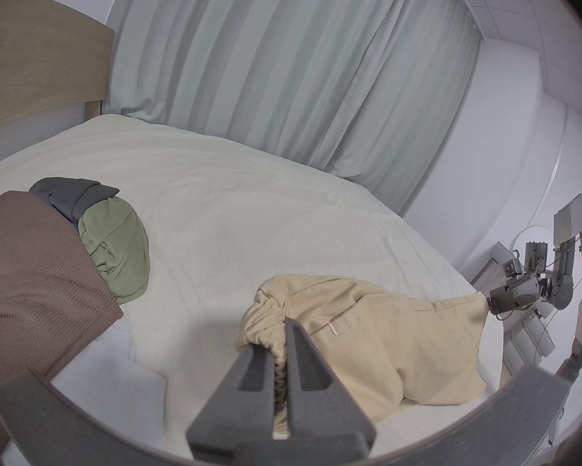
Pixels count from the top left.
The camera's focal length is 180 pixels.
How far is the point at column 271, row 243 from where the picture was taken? I'd say 13 inches.
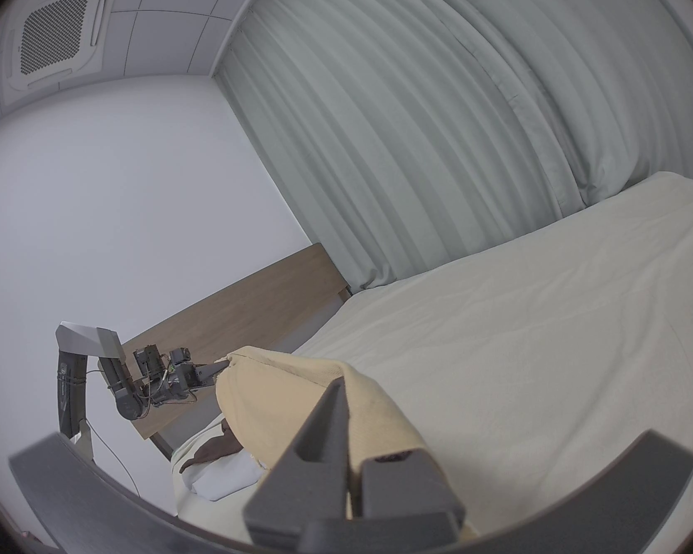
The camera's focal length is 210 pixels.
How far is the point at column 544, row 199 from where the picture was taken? I'd say 28 inches.
